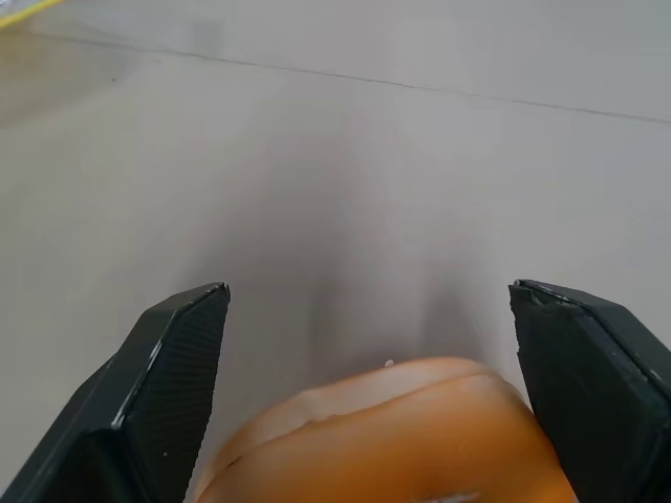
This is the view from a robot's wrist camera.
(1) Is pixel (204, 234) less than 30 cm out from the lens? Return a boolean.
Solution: true
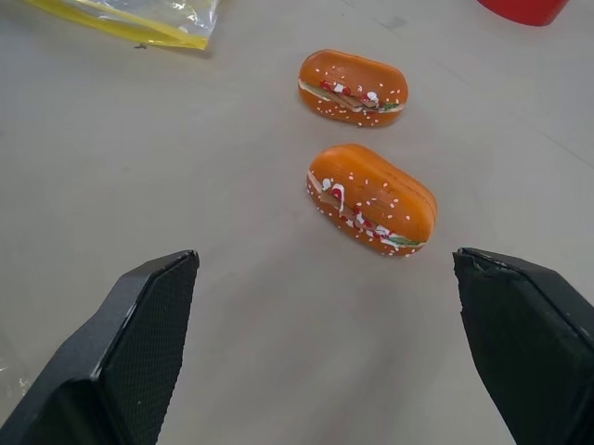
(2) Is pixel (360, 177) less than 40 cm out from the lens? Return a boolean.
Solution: true
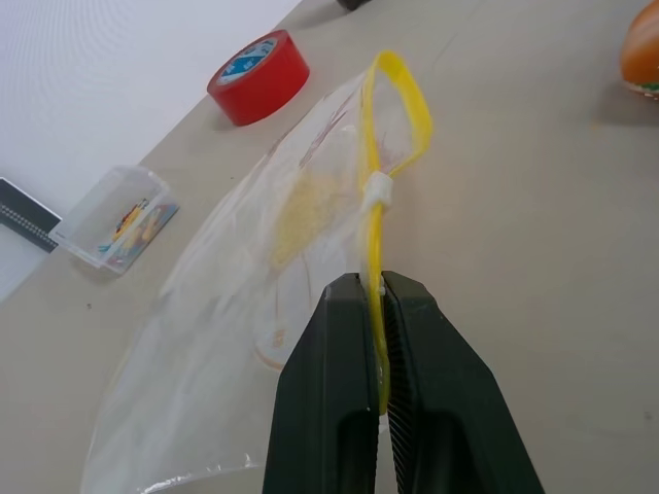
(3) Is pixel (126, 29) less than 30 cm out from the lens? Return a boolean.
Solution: false
